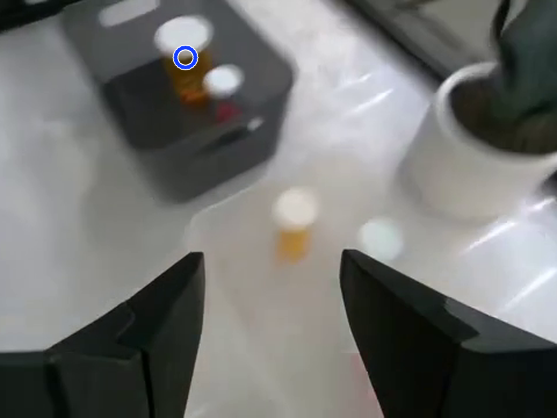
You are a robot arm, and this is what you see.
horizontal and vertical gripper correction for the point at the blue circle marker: 2.4 inches to the left, 2.4 inches up
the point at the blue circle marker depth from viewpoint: 12.4 inches
